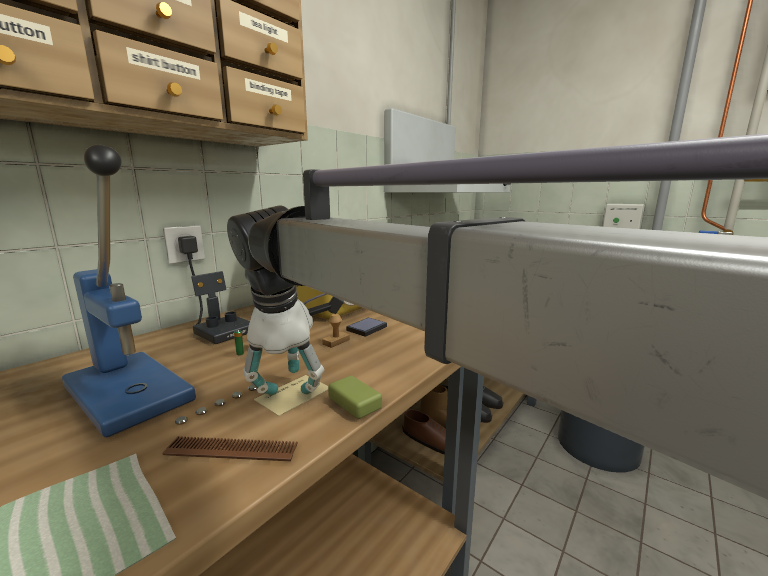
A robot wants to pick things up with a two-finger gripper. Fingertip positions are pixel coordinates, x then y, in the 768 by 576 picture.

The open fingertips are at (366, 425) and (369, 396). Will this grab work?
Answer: No

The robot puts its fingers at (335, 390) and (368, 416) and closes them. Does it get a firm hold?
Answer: No

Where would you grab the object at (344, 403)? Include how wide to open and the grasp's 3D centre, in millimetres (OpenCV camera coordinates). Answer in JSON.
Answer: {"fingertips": [[341, 416], [384, 399]], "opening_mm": 75, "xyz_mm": [-29, 175, 530]}

